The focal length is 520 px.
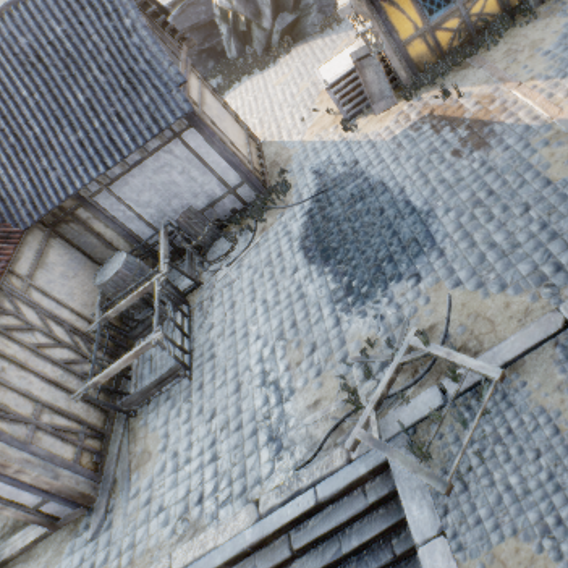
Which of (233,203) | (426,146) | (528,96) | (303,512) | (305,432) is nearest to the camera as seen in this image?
(303,512)

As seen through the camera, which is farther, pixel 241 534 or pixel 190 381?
pixel 190 381

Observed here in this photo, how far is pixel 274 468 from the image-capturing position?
25.4 ft

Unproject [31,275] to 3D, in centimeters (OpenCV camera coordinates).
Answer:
(-474, -28, 1106)

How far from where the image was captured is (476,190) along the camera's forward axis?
819cm

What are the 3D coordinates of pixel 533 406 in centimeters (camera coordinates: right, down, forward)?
(284, 139, 580)

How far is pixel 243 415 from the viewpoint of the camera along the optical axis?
344 inches

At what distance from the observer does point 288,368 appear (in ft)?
28.5

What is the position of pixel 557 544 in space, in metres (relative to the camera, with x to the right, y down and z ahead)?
(2.62, 2.45, 5.01)

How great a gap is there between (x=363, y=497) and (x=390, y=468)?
0.47 metres

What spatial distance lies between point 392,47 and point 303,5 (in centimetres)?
878

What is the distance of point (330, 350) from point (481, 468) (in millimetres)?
3019

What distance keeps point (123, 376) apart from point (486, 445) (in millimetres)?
7279

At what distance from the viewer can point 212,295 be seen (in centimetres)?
1129

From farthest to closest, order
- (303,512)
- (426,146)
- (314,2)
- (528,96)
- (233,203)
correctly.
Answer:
(314,2) > (233,203) > (426,146) > (528,96) > (303,512)

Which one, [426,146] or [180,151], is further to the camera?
[180,151]

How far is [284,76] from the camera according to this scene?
55.2 ft

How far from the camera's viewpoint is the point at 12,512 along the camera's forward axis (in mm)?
9456

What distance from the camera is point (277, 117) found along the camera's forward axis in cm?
1506

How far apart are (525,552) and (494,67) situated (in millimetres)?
8775

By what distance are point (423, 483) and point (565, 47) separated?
8.22 meters

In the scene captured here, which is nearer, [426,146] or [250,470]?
[250,470]

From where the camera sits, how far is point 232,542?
749 cm
